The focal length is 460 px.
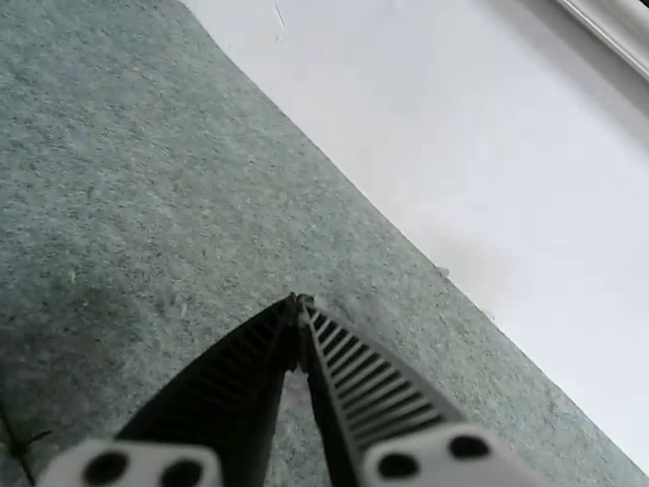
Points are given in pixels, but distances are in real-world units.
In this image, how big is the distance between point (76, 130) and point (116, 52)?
122mm

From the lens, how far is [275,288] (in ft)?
1.01

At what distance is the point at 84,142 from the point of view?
0.951 ft

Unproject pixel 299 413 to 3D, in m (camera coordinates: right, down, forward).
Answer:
(-0.014, 0.093, 0.251)

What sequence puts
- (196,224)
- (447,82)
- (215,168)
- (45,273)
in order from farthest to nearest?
(447,82)
(215,168)
(196,224)
(45,273)

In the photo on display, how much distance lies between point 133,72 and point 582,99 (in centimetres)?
37.1

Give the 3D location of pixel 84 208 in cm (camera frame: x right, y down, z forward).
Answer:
(-13.5, -2.0, 25.6)

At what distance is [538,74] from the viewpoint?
0.39 meters

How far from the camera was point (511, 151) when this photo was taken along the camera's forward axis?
417mm

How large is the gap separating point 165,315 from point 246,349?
0.15 meters

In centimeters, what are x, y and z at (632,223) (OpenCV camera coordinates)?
(26.2, -1.7, 39.3)

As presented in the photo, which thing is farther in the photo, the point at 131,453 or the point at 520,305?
the point at 520,305

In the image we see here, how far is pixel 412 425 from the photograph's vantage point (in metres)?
0.08

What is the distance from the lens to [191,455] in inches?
2.87

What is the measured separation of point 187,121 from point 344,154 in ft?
0.56

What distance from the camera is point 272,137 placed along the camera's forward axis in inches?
17.51

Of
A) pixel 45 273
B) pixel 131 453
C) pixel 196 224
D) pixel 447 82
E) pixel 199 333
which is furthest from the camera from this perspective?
pixel 447 82

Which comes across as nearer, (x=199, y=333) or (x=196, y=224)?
(x=199, y=333)

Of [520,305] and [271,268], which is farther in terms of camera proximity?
[520,305]

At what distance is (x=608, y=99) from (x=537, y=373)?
25.7 centimetres

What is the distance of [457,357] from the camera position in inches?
15.11

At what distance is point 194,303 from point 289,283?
0.08m

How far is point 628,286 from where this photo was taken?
408 millimetres
